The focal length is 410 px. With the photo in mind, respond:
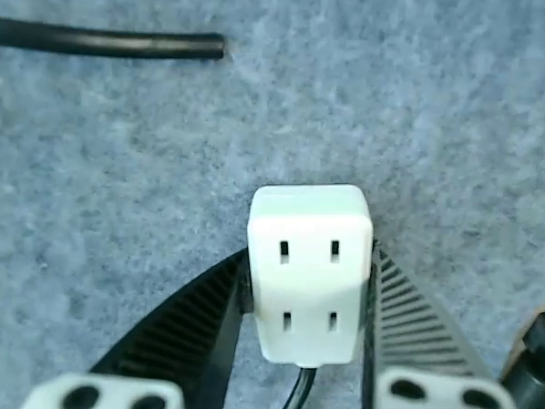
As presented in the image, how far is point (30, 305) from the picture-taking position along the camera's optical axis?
0.435ft

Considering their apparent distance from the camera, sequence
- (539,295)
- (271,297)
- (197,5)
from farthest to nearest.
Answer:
1. (539,295)
2. (271,297)
3. (197,5)

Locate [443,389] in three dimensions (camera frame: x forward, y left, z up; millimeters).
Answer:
(74, -31, -33)

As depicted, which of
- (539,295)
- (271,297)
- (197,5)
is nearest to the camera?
(197,5)

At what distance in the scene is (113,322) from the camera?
0.450ft

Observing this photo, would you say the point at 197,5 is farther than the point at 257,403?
No

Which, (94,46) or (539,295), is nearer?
(94,46)

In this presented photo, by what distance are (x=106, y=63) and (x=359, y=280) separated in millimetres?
83

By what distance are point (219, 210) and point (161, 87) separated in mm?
37

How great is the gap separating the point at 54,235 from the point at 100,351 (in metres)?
0.048

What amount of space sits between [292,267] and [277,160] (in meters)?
0.029

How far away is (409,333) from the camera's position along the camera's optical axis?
9.0 cm

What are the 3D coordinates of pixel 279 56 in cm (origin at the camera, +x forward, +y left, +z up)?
(9.9, -0.2, 3.5)

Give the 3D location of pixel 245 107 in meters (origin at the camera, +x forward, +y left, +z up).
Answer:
(0.104, 0.007, 0.024)

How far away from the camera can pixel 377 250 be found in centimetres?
12.2

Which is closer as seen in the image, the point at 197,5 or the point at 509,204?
the point at 197,5

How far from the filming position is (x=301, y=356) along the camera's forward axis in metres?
0.123

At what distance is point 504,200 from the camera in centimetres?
11.9

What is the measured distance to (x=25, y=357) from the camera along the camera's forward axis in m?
0.144

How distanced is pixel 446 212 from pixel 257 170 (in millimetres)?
56

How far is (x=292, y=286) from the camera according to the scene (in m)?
0.112

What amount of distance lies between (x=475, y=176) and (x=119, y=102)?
0.097 meters

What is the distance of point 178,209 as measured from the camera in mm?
117
